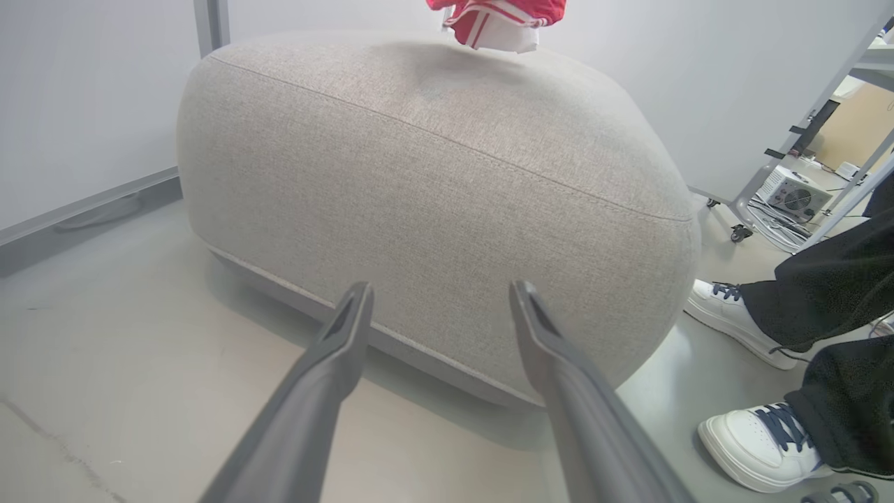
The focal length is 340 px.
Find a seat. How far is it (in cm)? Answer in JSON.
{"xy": [432, 161], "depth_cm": 28.1}
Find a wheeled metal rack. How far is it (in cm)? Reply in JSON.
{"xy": [751, 190], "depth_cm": 121.5}
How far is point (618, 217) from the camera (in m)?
0.265
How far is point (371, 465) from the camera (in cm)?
38.1
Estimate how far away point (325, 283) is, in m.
0.371
